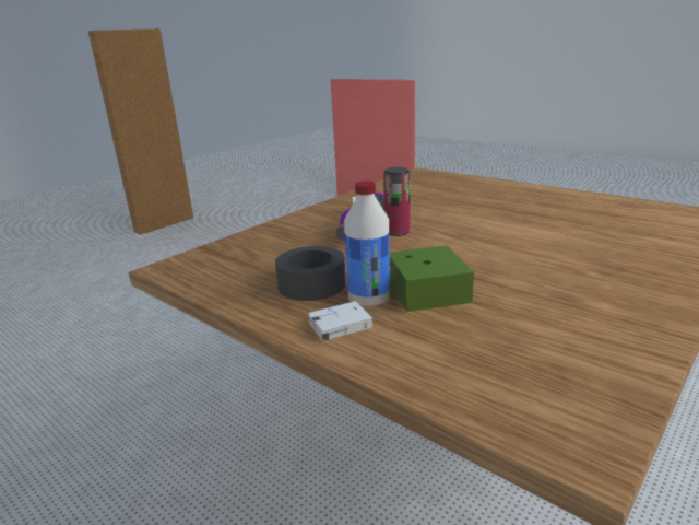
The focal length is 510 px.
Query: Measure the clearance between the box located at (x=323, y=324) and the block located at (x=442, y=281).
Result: Approx. 0.065m
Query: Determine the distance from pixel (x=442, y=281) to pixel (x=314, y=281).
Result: Approx. 0.198m
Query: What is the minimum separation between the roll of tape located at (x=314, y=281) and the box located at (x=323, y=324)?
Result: Approx. 0.061m
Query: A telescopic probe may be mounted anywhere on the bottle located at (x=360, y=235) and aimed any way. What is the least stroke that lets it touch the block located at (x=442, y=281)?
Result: Approx. 0.008m
